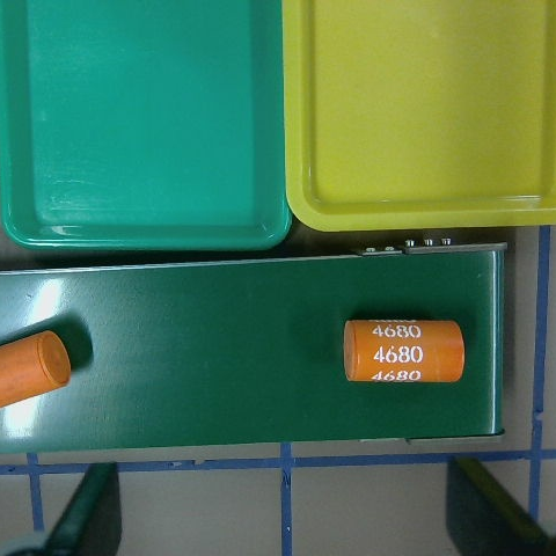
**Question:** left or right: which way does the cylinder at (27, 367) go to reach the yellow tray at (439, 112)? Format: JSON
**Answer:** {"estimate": "right"}

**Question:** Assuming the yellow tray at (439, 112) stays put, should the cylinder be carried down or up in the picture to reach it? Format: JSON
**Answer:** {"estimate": "up"}

